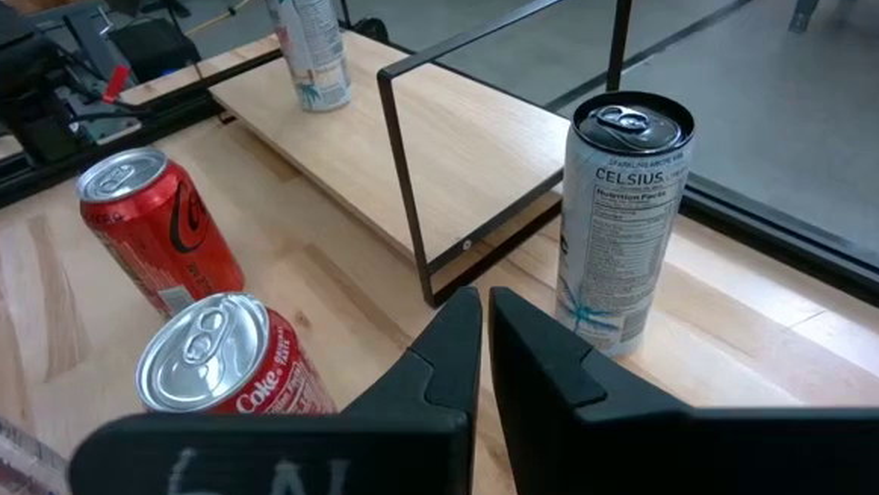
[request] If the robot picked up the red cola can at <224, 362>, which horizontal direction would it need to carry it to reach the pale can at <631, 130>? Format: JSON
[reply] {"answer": "right"}
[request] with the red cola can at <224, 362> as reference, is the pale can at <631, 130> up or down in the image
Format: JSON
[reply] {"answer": "up"}
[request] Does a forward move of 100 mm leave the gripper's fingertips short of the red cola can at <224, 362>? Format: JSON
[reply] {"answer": false}
